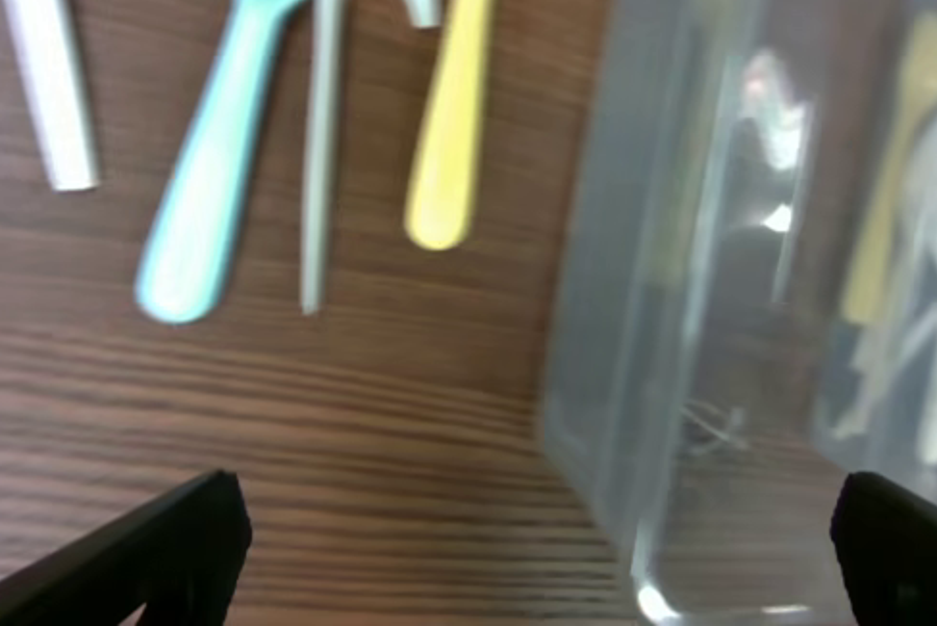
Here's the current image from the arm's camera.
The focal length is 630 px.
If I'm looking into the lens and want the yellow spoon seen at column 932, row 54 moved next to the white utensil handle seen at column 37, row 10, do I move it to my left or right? right
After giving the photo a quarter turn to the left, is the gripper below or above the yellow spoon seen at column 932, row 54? below
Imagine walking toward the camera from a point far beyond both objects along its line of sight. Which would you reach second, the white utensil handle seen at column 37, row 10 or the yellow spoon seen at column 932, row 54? the white utensil handle
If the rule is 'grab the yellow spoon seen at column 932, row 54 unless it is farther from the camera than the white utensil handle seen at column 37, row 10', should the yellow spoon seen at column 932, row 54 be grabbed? no
